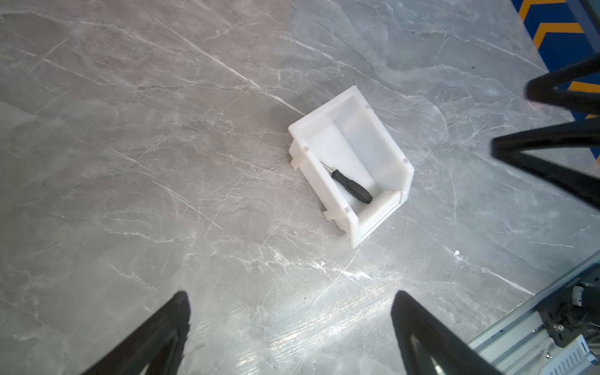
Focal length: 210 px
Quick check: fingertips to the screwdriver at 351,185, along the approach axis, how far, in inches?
9.4 inches
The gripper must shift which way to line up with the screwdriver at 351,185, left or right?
right
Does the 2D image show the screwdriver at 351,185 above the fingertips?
yes
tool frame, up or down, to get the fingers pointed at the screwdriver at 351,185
down
